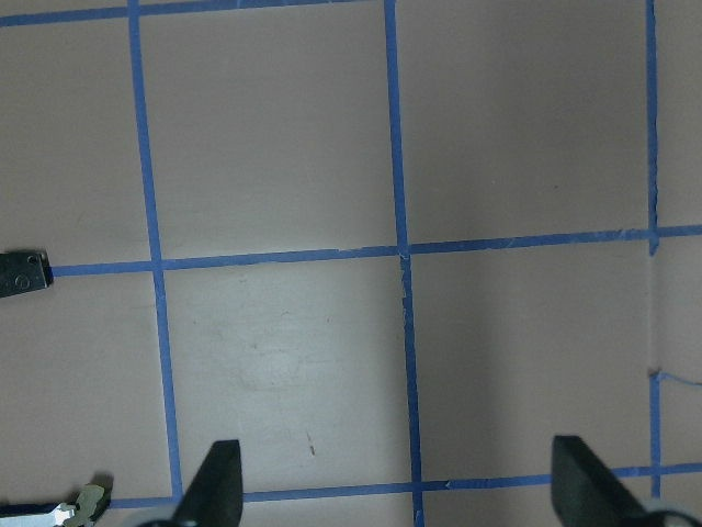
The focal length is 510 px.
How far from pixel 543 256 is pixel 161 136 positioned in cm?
38.5

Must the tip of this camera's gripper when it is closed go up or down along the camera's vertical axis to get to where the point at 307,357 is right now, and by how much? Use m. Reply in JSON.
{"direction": "down", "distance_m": 0.033}

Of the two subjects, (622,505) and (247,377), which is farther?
(247,377)

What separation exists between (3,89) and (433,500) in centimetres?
57.9

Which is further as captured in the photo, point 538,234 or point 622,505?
point 538,234

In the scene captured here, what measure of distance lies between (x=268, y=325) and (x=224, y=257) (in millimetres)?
79

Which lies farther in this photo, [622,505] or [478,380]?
[478,380]

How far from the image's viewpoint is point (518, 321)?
0.50m

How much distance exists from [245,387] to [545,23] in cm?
45.2

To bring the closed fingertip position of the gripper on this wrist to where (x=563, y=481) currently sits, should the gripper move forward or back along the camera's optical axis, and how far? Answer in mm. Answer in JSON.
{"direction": "back", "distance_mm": 23}

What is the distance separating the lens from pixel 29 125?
1.586 feet

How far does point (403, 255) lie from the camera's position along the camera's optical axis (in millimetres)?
495

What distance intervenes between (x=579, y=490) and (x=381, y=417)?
1.292 ft

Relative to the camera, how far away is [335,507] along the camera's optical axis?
516mm

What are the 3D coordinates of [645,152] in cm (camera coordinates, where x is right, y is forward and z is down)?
(27.9, 48.6, -10.9)

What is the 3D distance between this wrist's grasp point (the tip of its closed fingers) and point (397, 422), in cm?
36.3

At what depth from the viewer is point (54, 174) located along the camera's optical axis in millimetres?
487

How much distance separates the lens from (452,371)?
504mm

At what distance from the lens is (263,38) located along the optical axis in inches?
18.78

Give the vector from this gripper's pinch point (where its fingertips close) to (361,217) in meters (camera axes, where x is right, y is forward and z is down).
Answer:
(-0.005, 0.331, -0.103)

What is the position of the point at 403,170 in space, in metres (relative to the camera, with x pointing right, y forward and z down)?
(0.047, 0.488, -0.091)

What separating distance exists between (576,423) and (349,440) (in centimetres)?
22.8

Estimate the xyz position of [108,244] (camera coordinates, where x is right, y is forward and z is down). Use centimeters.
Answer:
(-23.8, 49.3, -2.1)

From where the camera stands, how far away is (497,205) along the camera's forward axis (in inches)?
19.31

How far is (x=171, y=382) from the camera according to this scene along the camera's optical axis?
50.5 centimetres
